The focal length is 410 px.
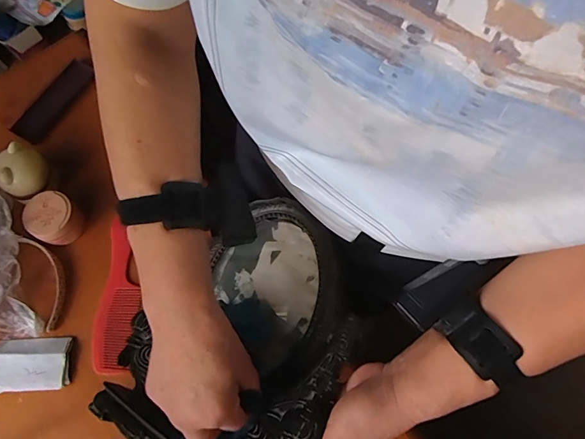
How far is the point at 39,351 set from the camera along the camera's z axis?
48.2cm

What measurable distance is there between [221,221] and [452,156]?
7.54 inches

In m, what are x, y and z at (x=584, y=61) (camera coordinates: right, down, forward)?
(0.096, -0.052, 0.144)

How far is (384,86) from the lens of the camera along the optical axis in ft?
0.63

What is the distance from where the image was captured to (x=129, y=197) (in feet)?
1.00

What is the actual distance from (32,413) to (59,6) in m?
0.79

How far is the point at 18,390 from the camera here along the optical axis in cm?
47.0

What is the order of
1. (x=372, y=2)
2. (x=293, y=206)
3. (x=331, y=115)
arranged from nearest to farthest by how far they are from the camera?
(x=372, y=2)
(x=331, y=115)
(x=293, y=206)

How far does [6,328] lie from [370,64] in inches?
21.33

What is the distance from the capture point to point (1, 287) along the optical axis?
1.593 feet

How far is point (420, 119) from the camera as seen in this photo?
0.19m

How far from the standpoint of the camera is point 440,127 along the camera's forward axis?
189mm

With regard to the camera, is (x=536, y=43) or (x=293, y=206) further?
(x=293, y=206)

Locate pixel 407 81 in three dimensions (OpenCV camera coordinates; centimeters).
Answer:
(5.0, -6.1, 18.7)

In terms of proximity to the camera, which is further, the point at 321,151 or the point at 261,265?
the point at 261,265

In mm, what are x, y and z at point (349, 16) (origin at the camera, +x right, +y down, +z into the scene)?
(24, -88, 182)

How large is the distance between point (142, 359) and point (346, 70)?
1.322 ft

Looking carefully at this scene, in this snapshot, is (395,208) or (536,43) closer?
(536,43)

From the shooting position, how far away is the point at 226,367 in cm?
31.9

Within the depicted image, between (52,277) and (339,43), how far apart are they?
0.51 metres

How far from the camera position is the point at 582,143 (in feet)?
0.55

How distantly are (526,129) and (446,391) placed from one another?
0.22m

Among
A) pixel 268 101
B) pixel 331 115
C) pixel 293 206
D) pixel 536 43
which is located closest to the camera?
pixel 536 43
